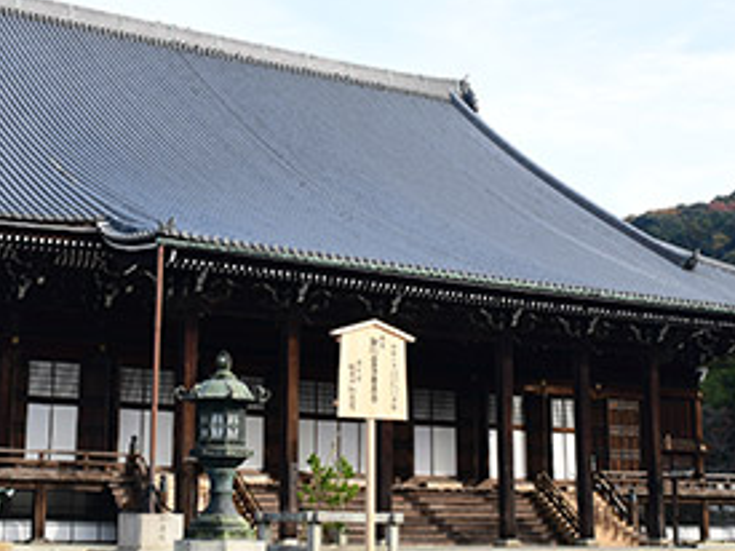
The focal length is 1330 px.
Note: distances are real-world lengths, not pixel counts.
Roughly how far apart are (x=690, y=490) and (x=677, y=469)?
3.08m

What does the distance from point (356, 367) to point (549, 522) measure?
11.1m

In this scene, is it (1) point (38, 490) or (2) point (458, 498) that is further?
(2) point (458, 498)

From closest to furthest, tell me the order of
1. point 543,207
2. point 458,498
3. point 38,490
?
point 38,490 < point 458,498 < point 543,207

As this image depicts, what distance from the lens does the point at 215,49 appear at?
34.0 m

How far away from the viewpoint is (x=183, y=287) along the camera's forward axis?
886 inches

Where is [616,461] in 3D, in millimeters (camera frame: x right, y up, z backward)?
(5609, -4194, -30878)

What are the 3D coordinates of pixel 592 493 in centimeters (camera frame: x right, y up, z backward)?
(443, -431, -2702)

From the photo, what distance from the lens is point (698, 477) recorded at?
30016mm

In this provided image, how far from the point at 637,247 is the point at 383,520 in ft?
53.8

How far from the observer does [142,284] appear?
23.2 m

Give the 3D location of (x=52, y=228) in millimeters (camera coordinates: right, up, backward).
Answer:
(-4963, 731, -20570)

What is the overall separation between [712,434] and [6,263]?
4765 centimetres

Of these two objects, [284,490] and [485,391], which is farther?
[485,391]

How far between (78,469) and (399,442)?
8198 mm

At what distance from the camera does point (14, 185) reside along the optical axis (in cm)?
2224

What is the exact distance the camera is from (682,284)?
2963 centimetres

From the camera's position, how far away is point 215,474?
16.8 meters

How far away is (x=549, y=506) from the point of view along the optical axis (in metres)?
28.1

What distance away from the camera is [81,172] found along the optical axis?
24230 millimetres

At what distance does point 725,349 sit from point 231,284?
13211 millimetres

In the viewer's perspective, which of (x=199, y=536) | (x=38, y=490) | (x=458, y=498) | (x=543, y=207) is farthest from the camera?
(x=543, y=207)

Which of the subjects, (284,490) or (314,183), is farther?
(314,183)
